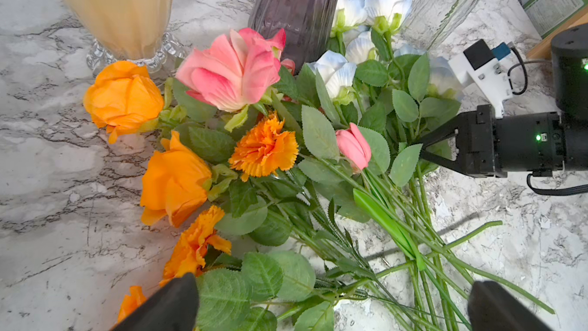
Which way does the orange marigold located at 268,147 slide in the picture if it's pulled toward the orange rose located at 122,102, right or left?
Left

Passing an item from the spot of the orange marigold to the spot of the orange rose located at 122,102, which image direction does it move: left or right?
Left

